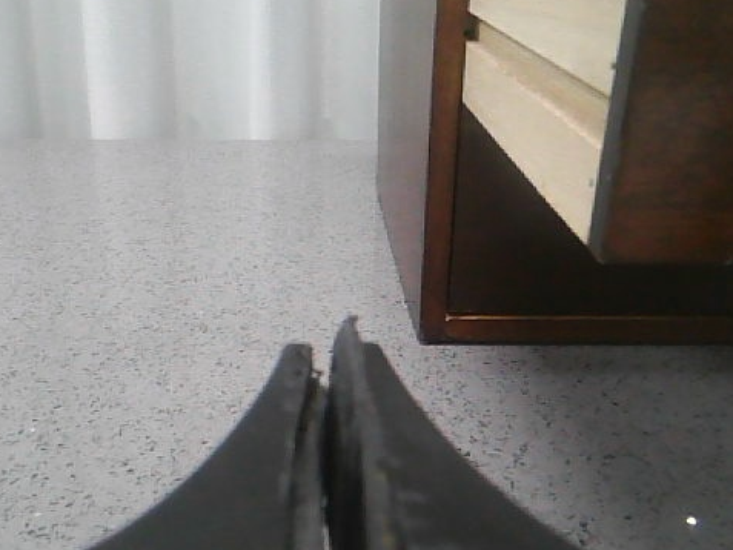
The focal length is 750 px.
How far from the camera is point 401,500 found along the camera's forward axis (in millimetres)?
70

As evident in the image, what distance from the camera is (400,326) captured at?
1.222ft

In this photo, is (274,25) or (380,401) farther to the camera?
(274,25)

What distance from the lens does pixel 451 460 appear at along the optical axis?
0.080 meters

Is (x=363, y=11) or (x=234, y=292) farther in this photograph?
(x=363, y=11)

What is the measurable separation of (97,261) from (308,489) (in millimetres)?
394

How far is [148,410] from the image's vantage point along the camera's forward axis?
0.981ft

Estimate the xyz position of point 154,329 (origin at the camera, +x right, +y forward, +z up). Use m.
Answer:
(-0.103, 0.364, -0.026)

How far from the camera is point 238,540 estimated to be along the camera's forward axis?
62 mm

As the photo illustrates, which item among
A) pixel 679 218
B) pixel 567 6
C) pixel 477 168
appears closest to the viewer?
pixel 679 218

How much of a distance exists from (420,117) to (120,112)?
48.2 cm

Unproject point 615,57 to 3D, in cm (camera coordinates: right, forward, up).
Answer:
(5.2, 15.9, 4.6)

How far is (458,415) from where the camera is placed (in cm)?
30.3

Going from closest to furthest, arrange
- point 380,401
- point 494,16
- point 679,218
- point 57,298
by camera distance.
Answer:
point 380,401 < point 679,218 < point 494,16 < point 57,298

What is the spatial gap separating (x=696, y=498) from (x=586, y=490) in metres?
0.036

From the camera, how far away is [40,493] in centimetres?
25.4

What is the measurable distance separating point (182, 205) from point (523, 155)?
367 mm

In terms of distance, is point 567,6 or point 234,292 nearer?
point 567,6

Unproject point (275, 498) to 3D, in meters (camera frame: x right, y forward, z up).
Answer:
(-0.008, 0.070, -0.020)

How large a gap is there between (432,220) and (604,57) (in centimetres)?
16.9

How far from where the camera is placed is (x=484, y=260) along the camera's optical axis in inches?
13.36

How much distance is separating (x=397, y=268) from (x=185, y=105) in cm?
39.1

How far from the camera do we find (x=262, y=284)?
16.32 inches
